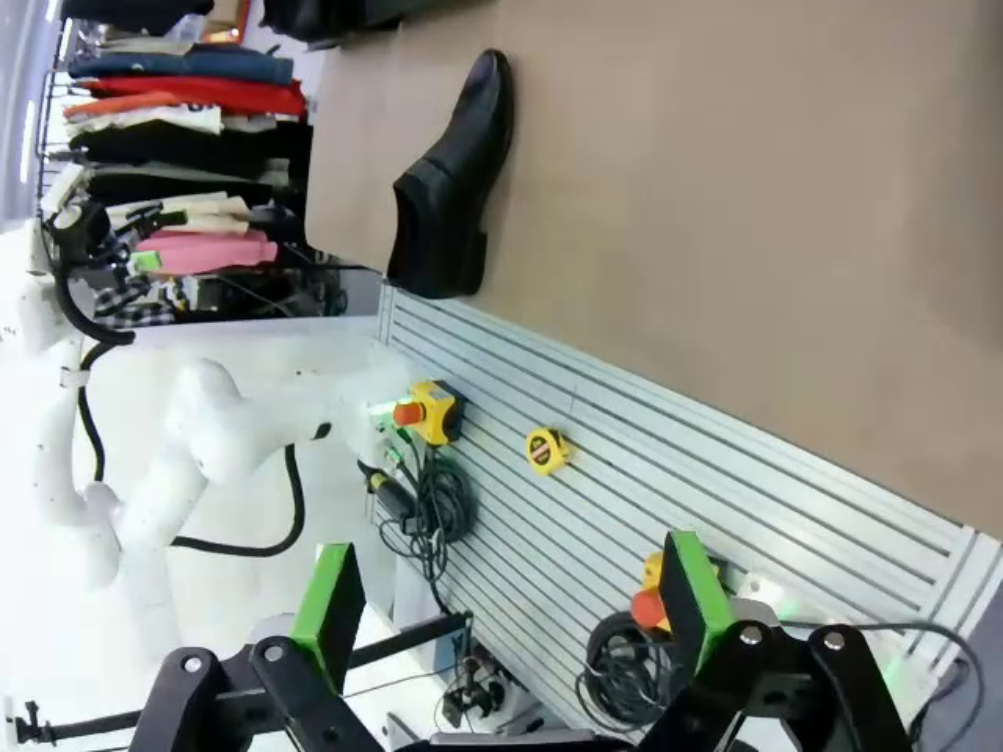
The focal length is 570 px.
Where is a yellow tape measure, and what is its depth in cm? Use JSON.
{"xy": [549, 453], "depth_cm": 73.5}
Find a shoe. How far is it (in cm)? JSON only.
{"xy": [436, 262], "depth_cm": 56.1}
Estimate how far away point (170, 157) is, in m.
1.461
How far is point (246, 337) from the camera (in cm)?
193.6
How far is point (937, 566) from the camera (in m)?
0.376
